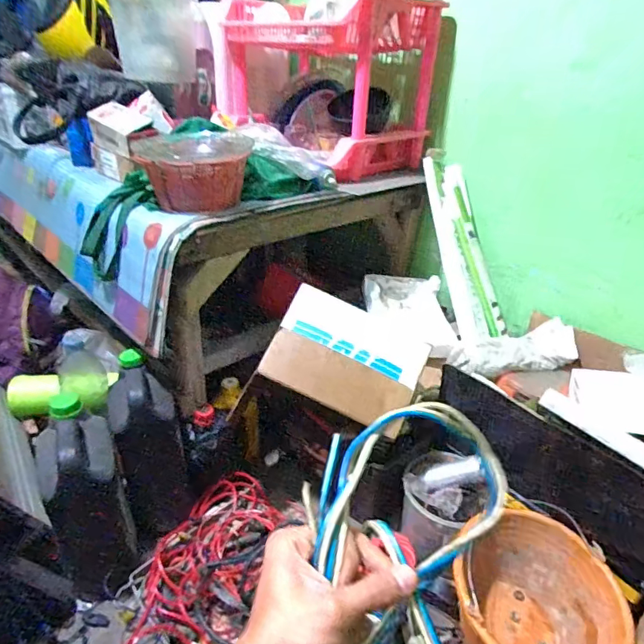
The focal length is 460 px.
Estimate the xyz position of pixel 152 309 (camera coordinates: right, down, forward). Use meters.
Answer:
(-0.294, -0.021, 0.796)

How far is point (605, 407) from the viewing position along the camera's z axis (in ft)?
2.786

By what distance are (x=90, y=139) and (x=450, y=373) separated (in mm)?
931

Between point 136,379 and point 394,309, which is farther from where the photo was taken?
point 394,309

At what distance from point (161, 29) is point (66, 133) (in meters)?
0.335

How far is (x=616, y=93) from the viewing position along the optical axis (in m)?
0.835

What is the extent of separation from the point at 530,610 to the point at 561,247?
2.322 ft

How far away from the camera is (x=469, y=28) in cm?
99.8

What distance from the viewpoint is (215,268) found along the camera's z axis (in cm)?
82.0

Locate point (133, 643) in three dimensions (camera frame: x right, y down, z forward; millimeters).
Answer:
(-291, 497, 710)

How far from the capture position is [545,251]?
3.358 ft

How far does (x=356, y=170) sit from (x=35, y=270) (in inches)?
41.20

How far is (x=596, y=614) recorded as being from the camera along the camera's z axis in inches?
27.28

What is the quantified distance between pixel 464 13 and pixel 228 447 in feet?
3.463

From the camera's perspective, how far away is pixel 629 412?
830 millimetres

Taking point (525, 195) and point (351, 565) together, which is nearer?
point (351, 565)

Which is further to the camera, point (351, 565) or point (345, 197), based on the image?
point (345, 197)

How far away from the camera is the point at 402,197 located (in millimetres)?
1146

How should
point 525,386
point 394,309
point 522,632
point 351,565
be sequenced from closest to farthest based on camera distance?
point 351,565 < point 522,632 < point 525,386 < point 394,309

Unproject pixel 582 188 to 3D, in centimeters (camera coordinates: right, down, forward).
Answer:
(52.3, -26.8, 92.0)

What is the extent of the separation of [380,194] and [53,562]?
97.8 cm

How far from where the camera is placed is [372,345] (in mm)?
836

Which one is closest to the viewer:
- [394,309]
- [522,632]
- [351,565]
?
[351,565]
